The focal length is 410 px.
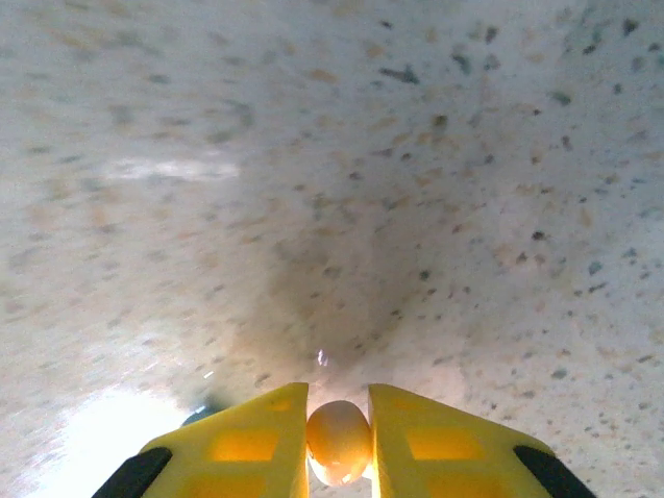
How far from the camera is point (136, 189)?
0.070m

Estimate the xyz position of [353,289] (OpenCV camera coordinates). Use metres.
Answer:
(0.004, 0.008, 0.082)

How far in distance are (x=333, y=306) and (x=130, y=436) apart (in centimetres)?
9.1

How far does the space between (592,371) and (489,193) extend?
0.059 meters

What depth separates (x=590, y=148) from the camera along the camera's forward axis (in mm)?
61

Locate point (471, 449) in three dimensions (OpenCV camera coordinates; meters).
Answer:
(0.023, 0.033, 0.067)

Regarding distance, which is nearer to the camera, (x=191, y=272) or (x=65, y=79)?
(x=65, y=79)

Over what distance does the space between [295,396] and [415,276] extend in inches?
1.34

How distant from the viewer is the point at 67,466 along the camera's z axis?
146 mm

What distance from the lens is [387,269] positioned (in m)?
0.078

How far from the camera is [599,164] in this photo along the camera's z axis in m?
0.062

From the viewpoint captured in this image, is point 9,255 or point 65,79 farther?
point 9,255

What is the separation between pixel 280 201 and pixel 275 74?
2.1 cm

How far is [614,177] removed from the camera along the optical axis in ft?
0.209

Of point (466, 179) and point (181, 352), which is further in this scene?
point (181, 352)

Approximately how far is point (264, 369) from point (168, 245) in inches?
1.63

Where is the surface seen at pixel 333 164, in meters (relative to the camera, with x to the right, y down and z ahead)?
(0.000, -0.014, 0.065)

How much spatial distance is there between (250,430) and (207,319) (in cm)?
2.9

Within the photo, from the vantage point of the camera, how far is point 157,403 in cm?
11.5

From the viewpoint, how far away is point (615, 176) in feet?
0.208

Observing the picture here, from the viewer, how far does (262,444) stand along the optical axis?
70mm
